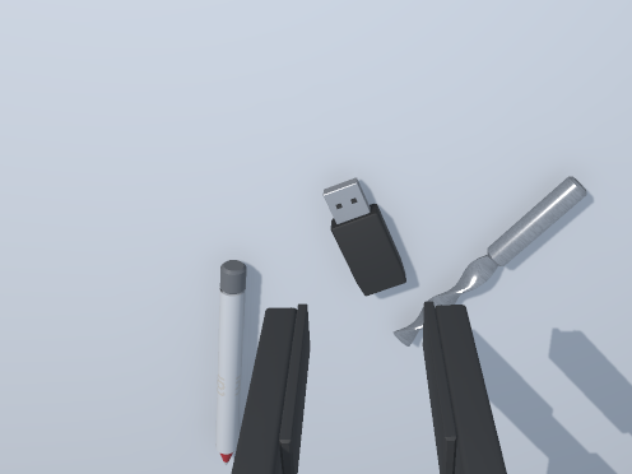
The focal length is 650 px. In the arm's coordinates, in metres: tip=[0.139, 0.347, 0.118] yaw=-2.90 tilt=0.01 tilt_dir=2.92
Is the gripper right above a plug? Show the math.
Plug: pixel (363, 238)
Going straight down, the gripper lands at: (361, 199)
Error right in the image: about 0.000 m
Error up in the image: about -0.013 m
Image right, in the arm's axes = (cos(yaw), sin(yaw)) = (cos(-2.90), sin(-2.90)) = (-0.971, -0.239)
Image up, in the arm's axes = (-sin(yaw), cos(yaw)) = (0.239, -0.971)
Move = error right * image right + error up * image up = 0.000 * (-0.971, -0.239) + (-0.013) * (0.239, -0.971) = (-0.003, 0.013) m
Goal = tip + move = (0.139, 0.347) + (-0.003, 0.013) = (0.136, 0.360) m
Distance to move = sqrt((-0.003)^2 + 0.013^2) = 0.013 m
Lined up (within 0.02 m)? 0.013 < 0.02, so yes
